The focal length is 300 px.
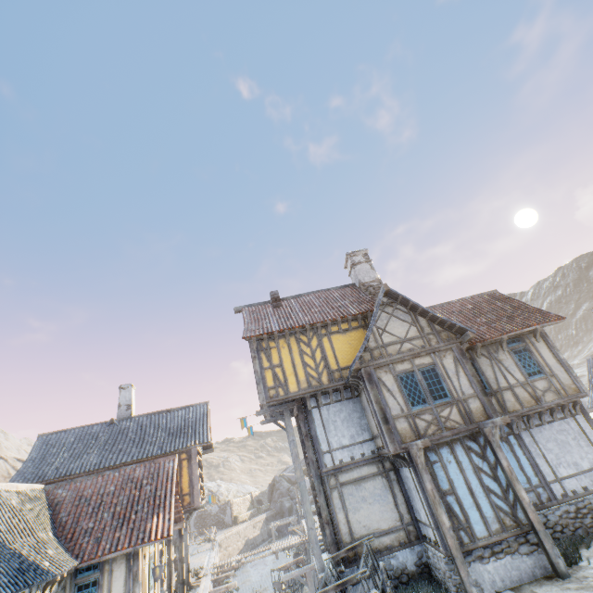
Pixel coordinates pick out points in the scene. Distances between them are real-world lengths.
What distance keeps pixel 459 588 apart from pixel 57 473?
62.0 ft

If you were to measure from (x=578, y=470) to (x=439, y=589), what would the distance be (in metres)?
6.98

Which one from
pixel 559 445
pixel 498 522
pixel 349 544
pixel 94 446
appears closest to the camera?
pixel 498 522

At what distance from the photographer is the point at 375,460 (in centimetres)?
1201

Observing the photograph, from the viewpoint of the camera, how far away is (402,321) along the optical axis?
1255cm

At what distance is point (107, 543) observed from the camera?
1101 centimetres

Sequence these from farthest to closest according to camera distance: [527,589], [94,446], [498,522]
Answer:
[94,446] → [498,522] → [527,589]

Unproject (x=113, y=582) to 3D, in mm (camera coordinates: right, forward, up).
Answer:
(-6567, 10641, -10258)

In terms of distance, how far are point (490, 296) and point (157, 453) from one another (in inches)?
813

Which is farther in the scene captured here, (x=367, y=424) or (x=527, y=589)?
(x=367, y=424)

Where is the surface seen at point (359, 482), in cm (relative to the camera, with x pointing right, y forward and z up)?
(246, 1166, -730)

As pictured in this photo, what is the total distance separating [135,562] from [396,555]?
9.57m

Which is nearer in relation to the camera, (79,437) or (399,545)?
(399,545)

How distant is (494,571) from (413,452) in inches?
142

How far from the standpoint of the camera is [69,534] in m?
11.4

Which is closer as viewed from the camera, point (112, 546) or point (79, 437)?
point (112, 546)

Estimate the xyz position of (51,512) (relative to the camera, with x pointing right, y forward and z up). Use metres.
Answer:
(-9.98, 12.08, -8.81)

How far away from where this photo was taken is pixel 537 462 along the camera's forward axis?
1125cm

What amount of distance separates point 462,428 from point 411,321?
14.0 ft

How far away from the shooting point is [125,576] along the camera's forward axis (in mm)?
10773

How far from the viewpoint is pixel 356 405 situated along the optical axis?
43.1 ft

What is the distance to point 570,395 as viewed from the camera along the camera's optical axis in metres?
11.8

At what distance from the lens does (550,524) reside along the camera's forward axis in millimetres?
10164
